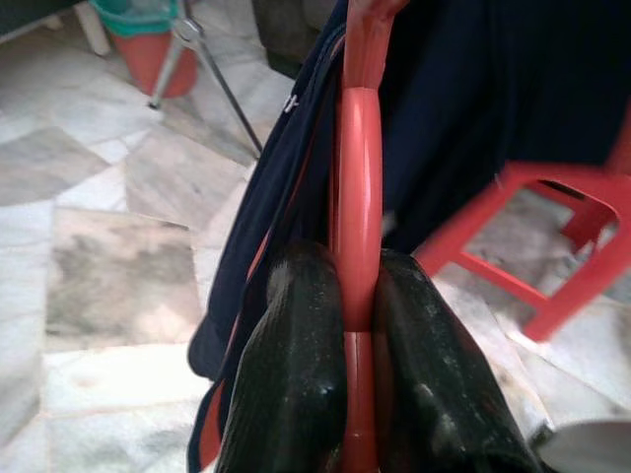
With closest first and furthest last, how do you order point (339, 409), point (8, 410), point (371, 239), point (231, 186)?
point (339, 409)
point (371, 239)
point (8, 410)
point (231, 186)

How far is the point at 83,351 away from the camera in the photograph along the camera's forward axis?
31.36 inches

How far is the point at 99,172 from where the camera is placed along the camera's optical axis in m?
1.04

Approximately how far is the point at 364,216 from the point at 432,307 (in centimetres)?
2.4

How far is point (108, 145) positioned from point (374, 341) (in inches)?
47.87

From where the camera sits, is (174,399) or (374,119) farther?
(174,399)

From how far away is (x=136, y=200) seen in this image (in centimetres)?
100.4

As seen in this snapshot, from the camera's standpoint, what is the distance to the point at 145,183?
1.04 metres

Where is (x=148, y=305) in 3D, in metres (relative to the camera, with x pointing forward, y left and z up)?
(0.859, 0.376, -0.156)

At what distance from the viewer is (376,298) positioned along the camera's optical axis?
3.04 inches

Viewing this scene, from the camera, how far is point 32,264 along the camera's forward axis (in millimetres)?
887

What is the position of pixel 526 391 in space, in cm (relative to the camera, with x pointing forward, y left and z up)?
(83.6, -43.6, -33.4)

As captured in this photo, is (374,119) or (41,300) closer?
(374,119)

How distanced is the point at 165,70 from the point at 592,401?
1.26 meters

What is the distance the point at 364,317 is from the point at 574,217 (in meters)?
1.15

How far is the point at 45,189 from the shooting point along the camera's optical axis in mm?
999

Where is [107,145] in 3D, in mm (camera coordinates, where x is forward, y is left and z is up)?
(1096, 594, 248)

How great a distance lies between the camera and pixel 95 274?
888 mm

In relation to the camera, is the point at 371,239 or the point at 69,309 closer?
the point at 371,239

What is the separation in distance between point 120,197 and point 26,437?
54.7 cm

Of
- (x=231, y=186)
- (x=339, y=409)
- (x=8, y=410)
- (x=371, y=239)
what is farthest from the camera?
(x=231, y=186)

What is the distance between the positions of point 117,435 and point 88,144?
2.532 ft

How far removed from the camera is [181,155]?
109.9 centimetres
